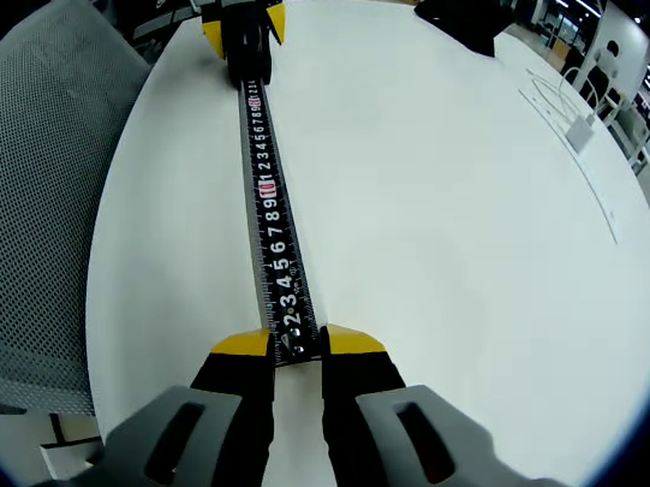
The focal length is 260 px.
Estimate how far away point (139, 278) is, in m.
0.145
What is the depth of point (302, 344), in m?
0.108
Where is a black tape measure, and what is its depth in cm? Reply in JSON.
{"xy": [279, 272], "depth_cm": 13.2}
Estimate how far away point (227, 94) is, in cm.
24.2
